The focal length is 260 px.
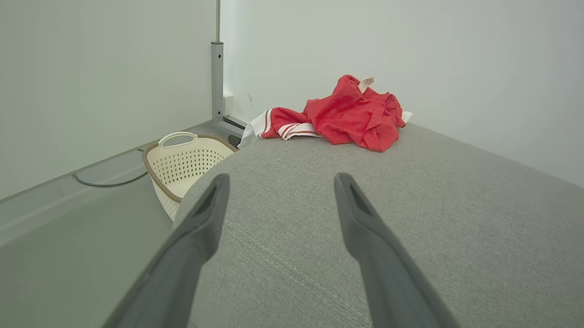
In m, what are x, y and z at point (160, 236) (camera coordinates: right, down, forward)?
(-0.334, 0.186, 0.627)

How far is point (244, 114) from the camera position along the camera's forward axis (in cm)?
109.9

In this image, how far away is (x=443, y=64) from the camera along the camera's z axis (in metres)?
0.673

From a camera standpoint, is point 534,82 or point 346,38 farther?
point 346,38

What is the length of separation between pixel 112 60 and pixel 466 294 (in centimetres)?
86.5

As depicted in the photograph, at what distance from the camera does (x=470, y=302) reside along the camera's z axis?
0.767 ft

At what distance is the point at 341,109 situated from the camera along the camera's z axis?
469 mm

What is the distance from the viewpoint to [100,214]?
658 millimetres

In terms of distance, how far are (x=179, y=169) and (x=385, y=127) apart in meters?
0.607

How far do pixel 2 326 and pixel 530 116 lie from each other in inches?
46.86

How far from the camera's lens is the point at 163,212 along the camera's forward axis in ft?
2.300

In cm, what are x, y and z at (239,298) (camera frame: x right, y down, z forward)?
(-5.8, 15.0, 27.7)

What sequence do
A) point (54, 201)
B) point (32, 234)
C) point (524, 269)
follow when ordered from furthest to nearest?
point (54, 201) → point (32, 234) → point (524, 269)

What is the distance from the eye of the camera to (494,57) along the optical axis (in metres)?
0.616

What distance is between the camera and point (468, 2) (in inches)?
23.93

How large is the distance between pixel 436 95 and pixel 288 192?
582 millimetres

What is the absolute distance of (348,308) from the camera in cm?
24.2

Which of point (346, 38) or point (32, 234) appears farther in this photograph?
point (346, 38)

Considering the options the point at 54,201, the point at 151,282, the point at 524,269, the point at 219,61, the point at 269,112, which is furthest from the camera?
the point at 219,61

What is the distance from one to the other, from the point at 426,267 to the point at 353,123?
0.256 m

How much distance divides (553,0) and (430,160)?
0.478 m

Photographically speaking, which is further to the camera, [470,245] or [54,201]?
[54,201]

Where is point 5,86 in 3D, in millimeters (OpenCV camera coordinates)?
(-604, -165, 488)
